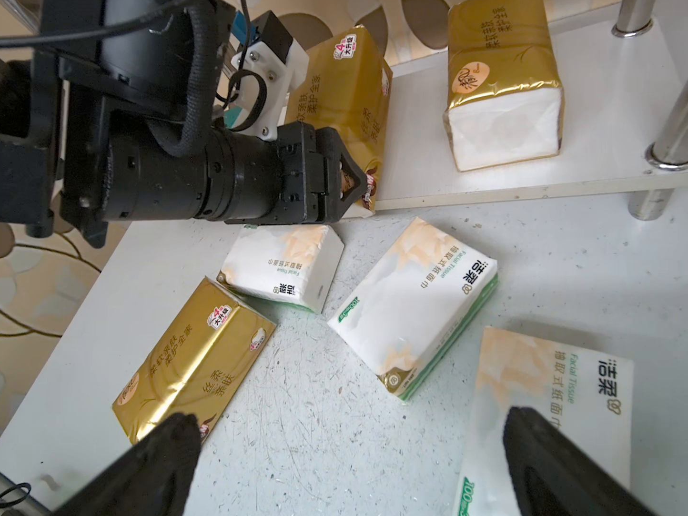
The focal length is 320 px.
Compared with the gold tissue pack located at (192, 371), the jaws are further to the right in the image.
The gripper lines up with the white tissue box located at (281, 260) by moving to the left.
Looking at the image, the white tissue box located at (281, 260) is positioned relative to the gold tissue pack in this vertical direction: up.
